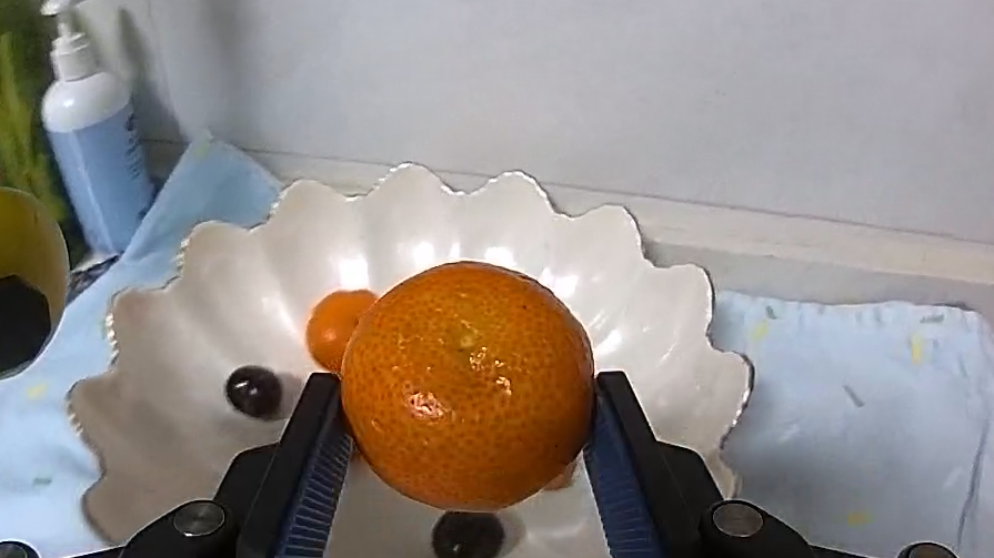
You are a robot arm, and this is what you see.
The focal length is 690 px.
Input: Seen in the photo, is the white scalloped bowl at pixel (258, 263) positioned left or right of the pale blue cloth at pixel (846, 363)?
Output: left
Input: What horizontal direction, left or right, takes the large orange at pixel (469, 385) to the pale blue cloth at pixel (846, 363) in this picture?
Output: right
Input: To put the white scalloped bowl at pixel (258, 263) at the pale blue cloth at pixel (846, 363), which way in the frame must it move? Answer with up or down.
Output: down
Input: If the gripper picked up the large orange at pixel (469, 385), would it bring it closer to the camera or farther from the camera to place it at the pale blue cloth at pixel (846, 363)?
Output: farther
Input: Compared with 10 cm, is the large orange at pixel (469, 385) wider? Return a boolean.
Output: false
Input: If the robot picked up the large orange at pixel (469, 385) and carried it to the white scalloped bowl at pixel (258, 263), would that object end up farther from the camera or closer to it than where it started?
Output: farther
